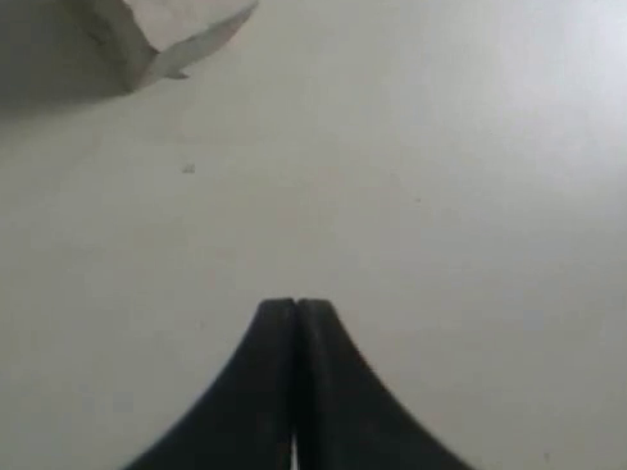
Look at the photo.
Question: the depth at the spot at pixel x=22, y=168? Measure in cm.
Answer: The camera is 18.7cm from the spot at pixel x=22, y=168.

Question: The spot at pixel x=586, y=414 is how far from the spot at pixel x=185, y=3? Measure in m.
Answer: Close to 0.231m.

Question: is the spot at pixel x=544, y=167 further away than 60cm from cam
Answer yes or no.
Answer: No

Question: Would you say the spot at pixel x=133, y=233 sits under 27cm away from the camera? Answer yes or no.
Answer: Yes

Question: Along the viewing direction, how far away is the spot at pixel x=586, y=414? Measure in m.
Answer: Estimated at 0.279m.

